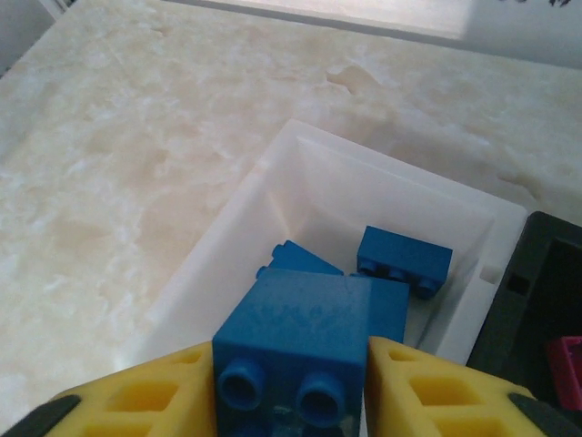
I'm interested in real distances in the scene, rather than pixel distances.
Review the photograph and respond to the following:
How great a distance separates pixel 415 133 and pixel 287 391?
0.24 meters

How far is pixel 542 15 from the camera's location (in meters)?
0.26

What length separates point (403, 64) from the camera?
29.8 centimetres

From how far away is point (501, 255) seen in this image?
142 millimetres

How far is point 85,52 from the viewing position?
38.0 centimetres

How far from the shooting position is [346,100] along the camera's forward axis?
11.47 inches

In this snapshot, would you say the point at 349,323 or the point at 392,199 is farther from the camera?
the point at 392,199

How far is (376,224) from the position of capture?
0.21m

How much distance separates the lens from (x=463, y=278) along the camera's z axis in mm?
159

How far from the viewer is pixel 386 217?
19.8cm

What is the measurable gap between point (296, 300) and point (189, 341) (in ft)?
0.36

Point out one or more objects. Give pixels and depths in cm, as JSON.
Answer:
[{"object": "blue lego", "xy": [296, 332], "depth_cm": 7.8}]

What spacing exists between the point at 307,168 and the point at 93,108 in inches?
10.04

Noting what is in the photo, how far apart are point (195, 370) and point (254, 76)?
11.69 inches

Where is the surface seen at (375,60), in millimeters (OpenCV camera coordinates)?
(72, -139, 305)

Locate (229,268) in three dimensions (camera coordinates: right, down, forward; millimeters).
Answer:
(-31, 23, 183)

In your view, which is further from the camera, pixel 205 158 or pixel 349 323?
pixel 205 158

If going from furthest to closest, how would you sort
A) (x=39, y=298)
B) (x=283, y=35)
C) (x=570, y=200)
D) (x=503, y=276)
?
(x=283, y=35) → (x=39, y=298) → (x=570, y=200) → (x=503, y=276)
